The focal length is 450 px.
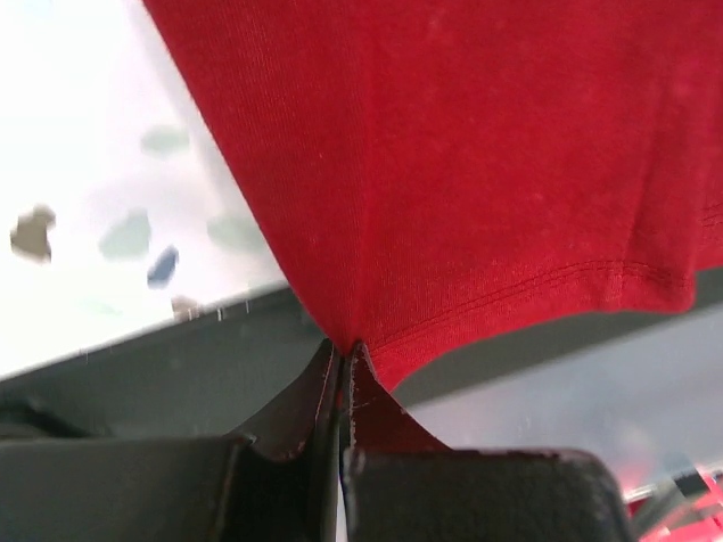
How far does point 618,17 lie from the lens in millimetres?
106

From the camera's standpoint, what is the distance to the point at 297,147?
11.3 cm

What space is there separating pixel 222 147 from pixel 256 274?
50 mm

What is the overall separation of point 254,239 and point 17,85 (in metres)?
0.067

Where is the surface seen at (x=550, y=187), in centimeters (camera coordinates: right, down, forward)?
(6.0, -2.7, 13.9)

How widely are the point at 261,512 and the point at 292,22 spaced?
93 millimetres

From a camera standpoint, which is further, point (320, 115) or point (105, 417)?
point (105, 417)

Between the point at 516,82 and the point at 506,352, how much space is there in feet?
0.451

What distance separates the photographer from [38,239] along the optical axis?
12.3 cm

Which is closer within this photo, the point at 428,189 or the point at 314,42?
the point at 314,42

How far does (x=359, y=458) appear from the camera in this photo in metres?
0.033

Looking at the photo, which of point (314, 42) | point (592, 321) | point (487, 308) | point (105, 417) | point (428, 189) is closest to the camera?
point (314, 42)

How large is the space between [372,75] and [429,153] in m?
0.027

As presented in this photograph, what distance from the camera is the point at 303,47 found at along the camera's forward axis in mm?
98

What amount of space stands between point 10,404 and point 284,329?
4.16 inches

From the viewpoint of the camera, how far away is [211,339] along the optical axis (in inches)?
6.51

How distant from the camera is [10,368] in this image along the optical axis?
15.5cm

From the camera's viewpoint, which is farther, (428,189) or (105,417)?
(105,417)

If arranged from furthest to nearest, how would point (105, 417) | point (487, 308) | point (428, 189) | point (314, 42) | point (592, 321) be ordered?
point (592, 321)
point (105, 417)
point (487, 308)
point (428, 189)
point (314, 42)

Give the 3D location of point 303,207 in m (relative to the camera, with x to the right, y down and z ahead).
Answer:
(-0.016, -0.017, 0.122)

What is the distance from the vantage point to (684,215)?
150 mm

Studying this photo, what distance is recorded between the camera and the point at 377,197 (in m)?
0.126

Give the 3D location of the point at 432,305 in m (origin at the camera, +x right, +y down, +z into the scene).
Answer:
(0.024, 0.012, 0.153)
